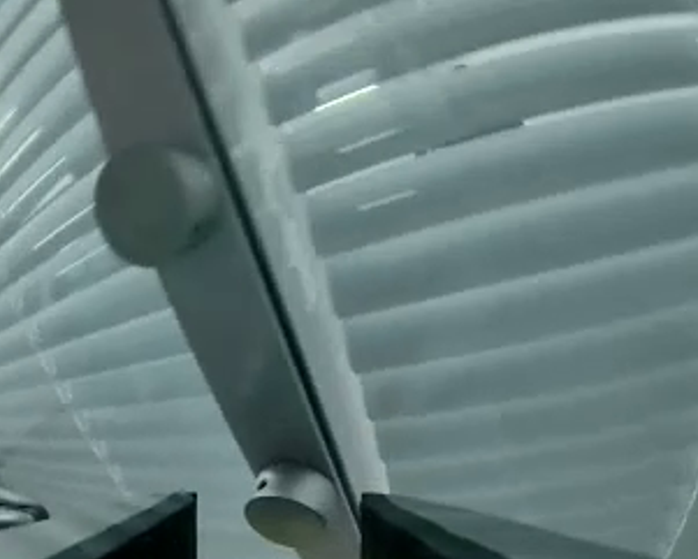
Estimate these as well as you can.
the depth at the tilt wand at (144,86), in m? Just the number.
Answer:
0.092
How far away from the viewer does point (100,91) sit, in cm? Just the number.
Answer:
8.9
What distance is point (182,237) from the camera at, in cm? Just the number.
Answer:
8.9
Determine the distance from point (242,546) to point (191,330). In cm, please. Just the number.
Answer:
16.8
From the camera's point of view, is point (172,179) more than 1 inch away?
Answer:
Yes.
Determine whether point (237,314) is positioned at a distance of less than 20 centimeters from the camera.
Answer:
Yes.
